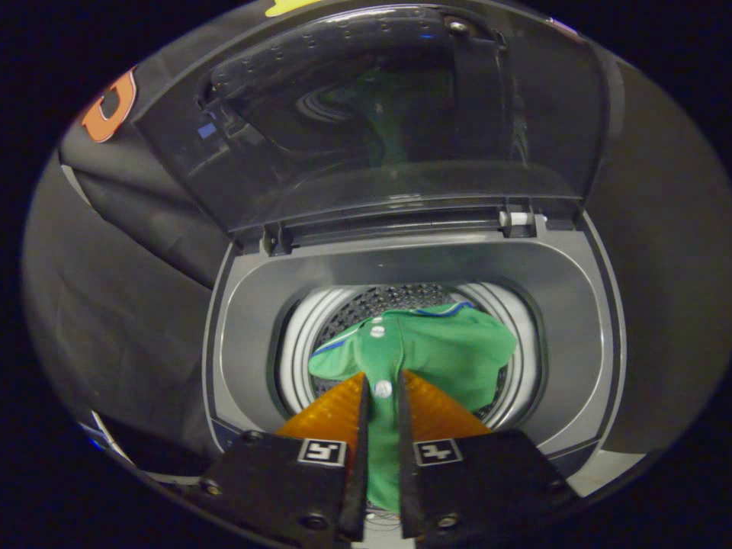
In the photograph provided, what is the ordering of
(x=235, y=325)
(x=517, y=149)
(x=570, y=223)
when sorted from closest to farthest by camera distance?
(x=517, y=149) < (x=570, y=223) < (x=235, y=325)

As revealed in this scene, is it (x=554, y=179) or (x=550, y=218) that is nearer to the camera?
(x=554, y=179)

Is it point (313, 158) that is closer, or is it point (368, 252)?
point (313, 158)

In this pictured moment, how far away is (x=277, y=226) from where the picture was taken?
23.0cm

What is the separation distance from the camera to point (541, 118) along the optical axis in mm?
98

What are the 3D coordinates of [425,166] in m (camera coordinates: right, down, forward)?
(0.043, -0.092, 0.163)

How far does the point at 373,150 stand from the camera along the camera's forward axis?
15.6cm

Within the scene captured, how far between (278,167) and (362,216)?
0.090m

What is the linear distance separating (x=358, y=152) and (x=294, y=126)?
54 mm

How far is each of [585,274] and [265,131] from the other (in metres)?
0.268

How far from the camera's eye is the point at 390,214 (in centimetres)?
20.6

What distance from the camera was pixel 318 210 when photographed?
8.37 inches

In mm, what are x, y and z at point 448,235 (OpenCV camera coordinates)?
(69, -38, 198)

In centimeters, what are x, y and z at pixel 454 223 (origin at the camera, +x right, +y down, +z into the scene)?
(7.5, -5.1, 19.9)

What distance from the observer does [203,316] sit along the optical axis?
90.8 cm

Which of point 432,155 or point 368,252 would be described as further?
point 368,252

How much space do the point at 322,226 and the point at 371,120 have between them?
12.4 centimetres

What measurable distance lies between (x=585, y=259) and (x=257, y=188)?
0.933ft

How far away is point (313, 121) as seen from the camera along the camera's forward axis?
135 millimetres

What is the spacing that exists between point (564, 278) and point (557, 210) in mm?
68

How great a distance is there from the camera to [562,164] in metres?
0.123

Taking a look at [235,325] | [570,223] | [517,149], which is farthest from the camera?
[235,325]

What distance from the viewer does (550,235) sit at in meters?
0.159
